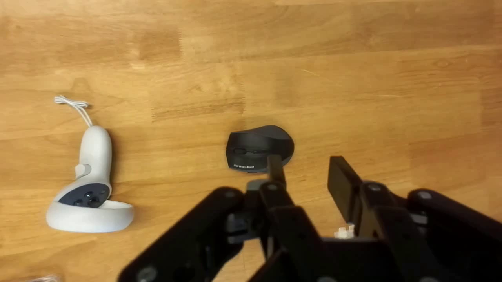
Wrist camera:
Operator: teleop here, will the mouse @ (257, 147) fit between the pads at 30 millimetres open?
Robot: no
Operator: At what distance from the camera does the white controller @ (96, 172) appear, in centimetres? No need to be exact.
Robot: 37 centimetres.
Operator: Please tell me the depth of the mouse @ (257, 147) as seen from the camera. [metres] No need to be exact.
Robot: Depth: 0.40 metres.
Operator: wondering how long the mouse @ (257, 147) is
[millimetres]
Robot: About 100 millimetres.
